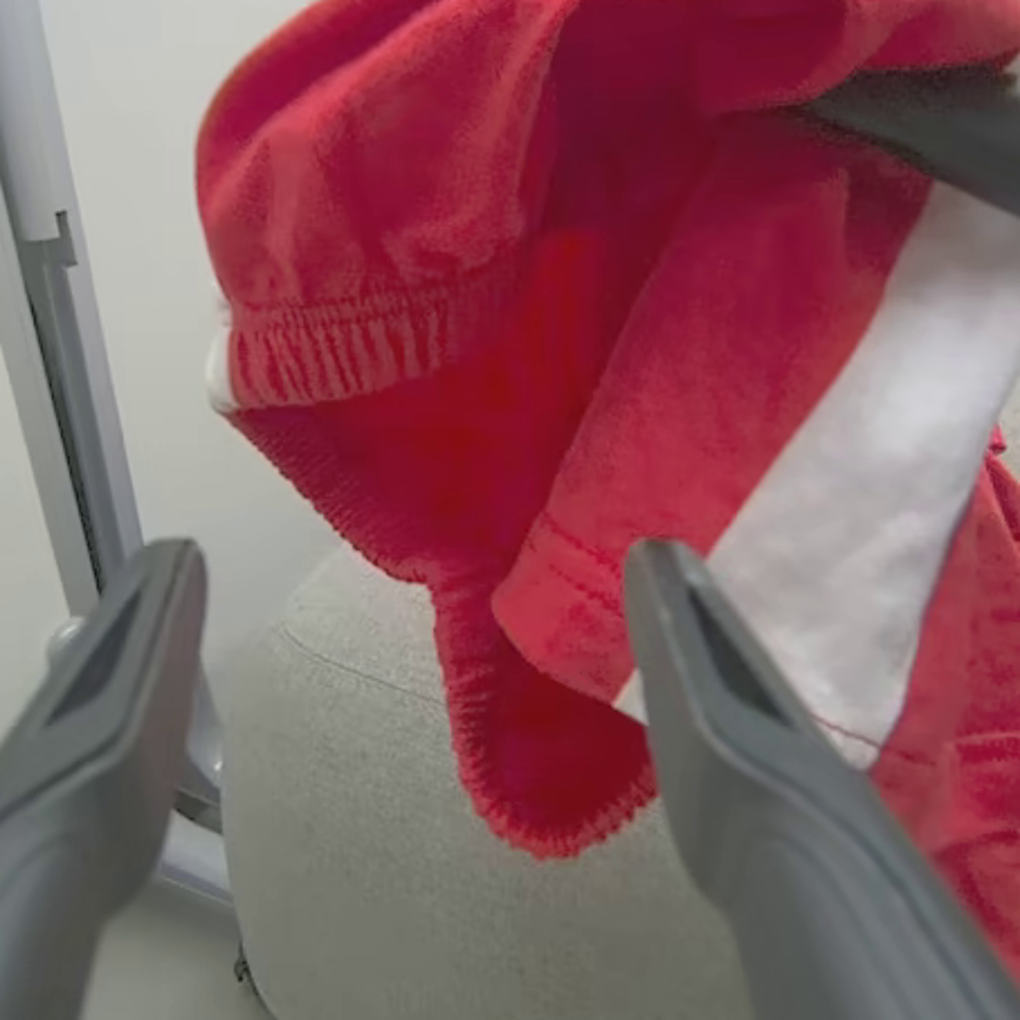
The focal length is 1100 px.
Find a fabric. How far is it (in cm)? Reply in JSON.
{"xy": [623, 317], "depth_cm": 17.4}
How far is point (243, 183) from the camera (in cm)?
14.9
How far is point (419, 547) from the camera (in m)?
0.187
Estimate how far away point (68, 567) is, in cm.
73.3
